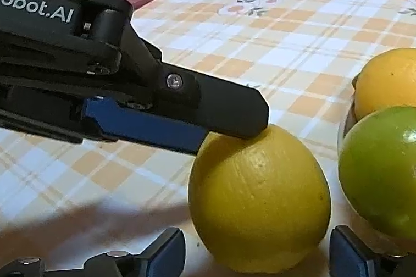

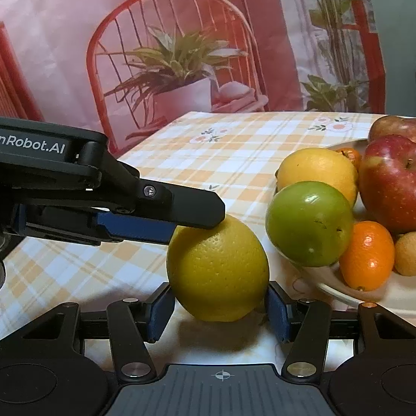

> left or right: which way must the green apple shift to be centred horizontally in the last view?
left
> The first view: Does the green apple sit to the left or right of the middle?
right
